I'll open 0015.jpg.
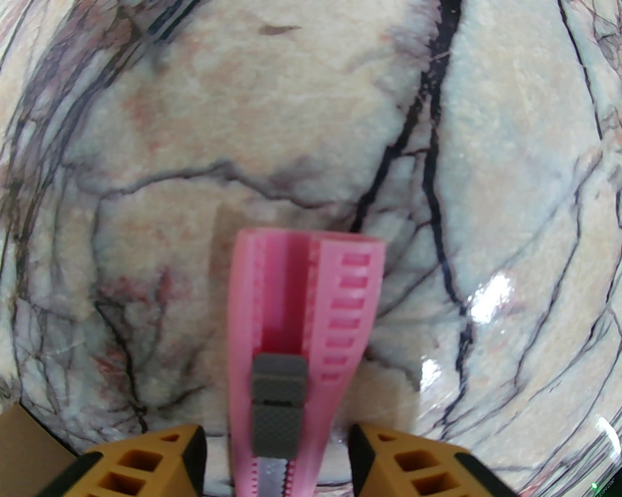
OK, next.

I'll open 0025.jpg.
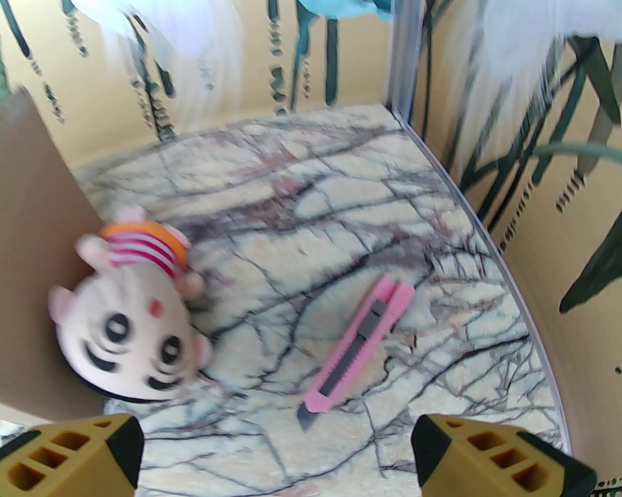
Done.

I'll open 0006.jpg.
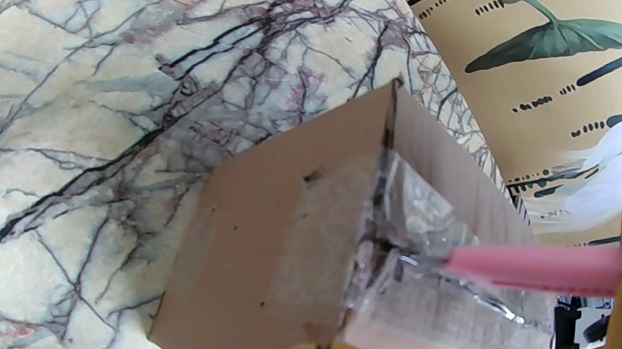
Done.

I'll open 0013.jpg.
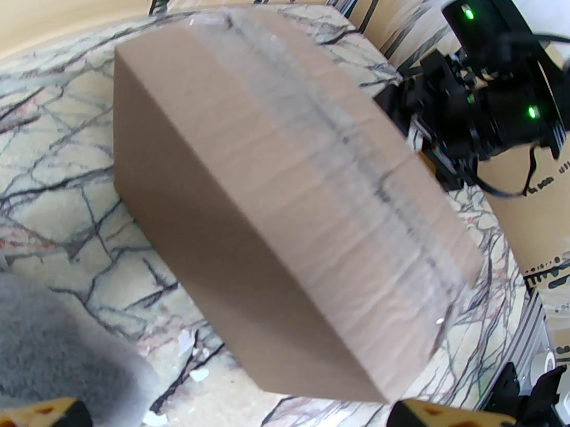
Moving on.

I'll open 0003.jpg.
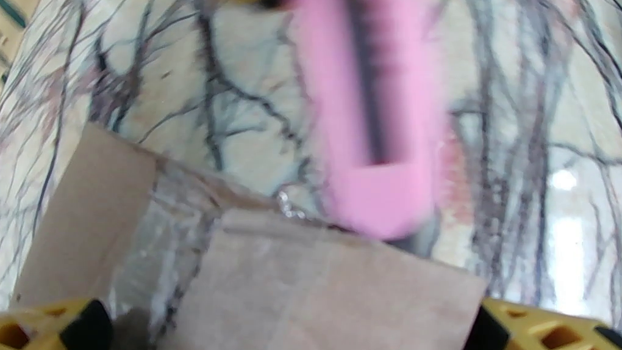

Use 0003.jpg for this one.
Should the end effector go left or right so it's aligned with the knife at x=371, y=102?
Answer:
Going by the photo, right.
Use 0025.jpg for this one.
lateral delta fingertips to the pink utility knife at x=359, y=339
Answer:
Something like 6 cm to the right.
